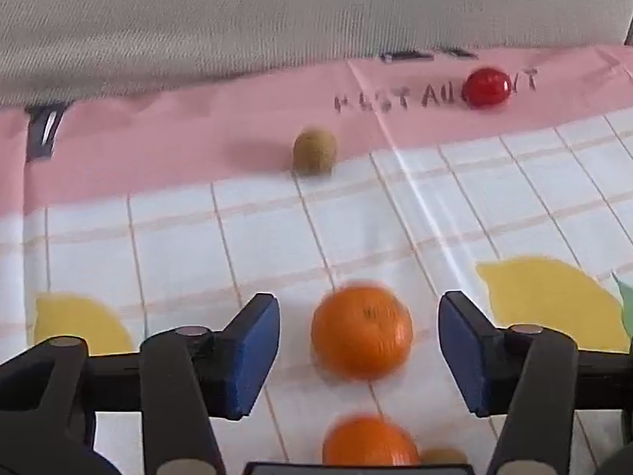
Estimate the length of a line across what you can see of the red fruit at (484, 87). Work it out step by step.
Physical span ~ 3.5 cm
Edges: (462, 87), (511, 87)
Span in the image = 511 - 462 = 49 px
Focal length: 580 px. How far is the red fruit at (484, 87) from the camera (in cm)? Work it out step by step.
Depth = focal length * physical span / span in the image = 580 * 3.5 / 49 = 41.4 cm
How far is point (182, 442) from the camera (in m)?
0.066
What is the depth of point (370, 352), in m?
0.246
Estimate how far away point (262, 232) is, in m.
0.311
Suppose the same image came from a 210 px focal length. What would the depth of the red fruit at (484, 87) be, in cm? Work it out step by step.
Depth = focal length * physical span / span in the image = 210 * 3.5 / 49 = 15.0 cm
